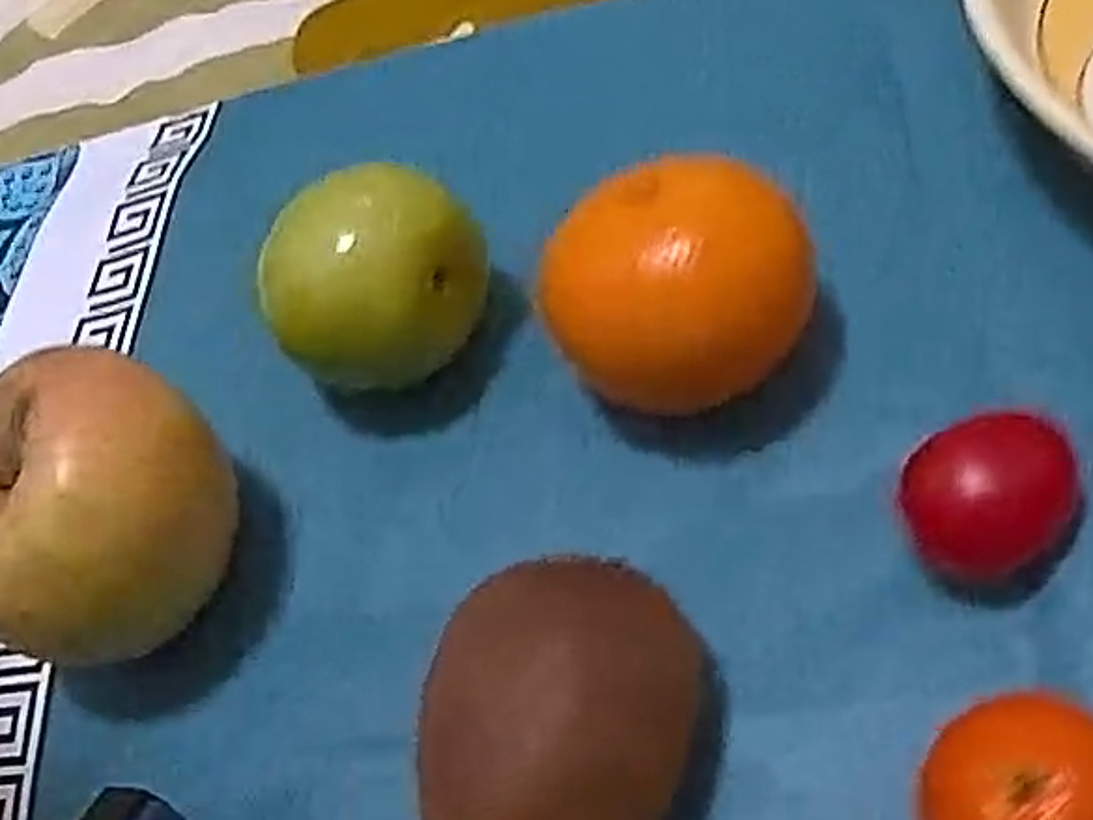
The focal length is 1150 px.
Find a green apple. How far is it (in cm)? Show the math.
Location: (374, 273)
Endpoints: (299, 365), (445, 190)
Size in the image = √((445 - 299)² + (365 - 190)²) = 228 px
Actual size ≈ 5.1 cm
Distance = focal length × actual size / size in the image = 1150 × 5.1 / 228 = 25.7 cm
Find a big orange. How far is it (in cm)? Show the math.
Location: (675, 290)
Endpoints: (558, 344), (802, 222)
Size in the image = √((802 - 558)² + (344 - 222)²) = 273 px
Actual size ≈ 5.5 cm
Distance = focal length × actual size / size in the image = 1150 × 5.5 / 273 = 23.2 cm
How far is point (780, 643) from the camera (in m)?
0.219
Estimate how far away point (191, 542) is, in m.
0.227
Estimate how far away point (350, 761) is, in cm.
22.6
